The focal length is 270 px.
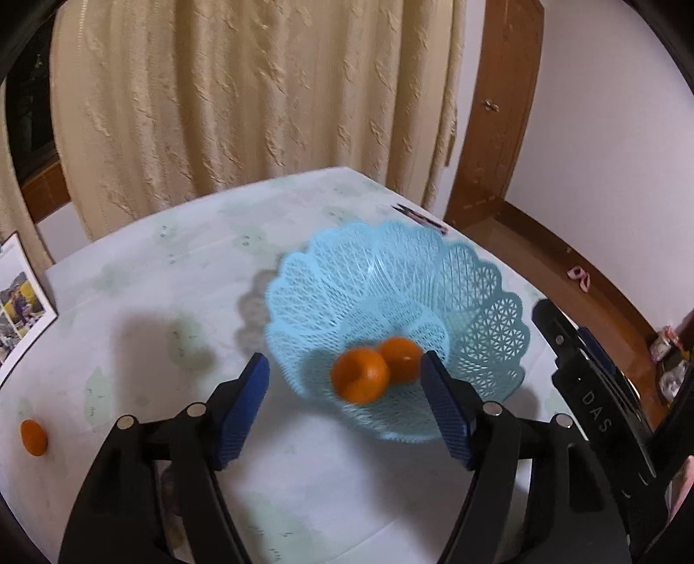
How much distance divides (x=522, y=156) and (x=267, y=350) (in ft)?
8.052

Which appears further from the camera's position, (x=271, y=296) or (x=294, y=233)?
(x=294, y=233)

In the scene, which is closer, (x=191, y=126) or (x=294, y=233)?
(x=294, y=233)

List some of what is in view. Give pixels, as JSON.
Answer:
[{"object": "photo board", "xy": [19, 304]}]

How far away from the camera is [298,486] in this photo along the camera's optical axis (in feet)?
0.468

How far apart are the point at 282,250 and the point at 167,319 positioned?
0.160m

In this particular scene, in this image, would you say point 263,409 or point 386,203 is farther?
point 386,203

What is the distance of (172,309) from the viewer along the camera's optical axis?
241 mm

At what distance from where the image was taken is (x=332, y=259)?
10.19 inches

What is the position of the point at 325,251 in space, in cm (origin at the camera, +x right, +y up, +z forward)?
(-1.8, 3.3, 25.4)

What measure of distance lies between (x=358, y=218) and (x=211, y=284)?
22.7 centimetres

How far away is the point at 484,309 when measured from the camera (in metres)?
0.231

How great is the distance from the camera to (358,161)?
793 mm

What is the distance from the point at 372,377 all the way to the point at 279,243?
0.227 meters

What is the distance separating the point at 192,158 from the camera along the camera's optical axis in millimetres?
519

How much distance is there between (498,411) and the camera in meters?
0.068

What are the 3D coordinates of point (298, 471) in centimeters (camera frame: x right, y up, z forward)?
(-3.1, -12.8, 15.1)

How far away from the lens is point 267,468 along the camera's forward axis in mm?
150
